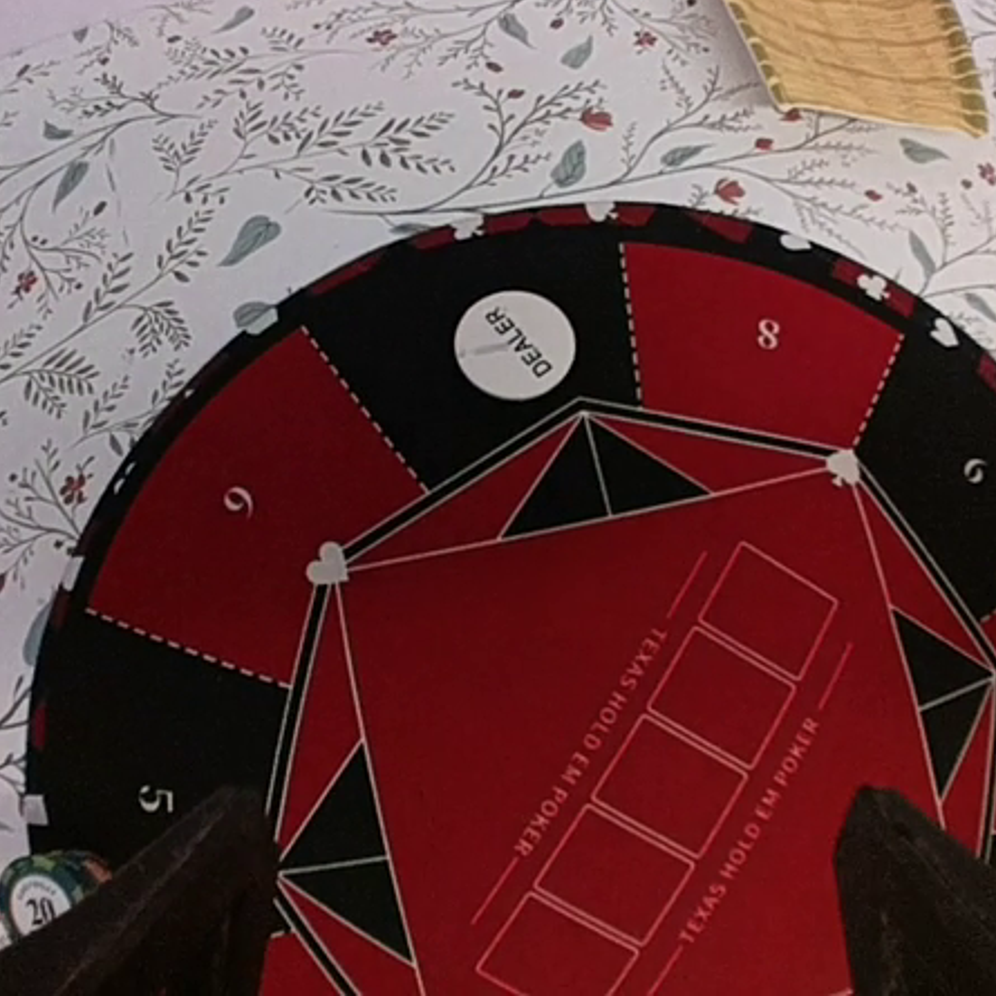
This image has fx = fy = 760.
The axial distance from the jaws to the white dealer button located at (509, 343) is twenty-two centimetres.
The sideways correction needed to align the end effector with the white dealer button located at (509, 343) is two centimetres to the left.
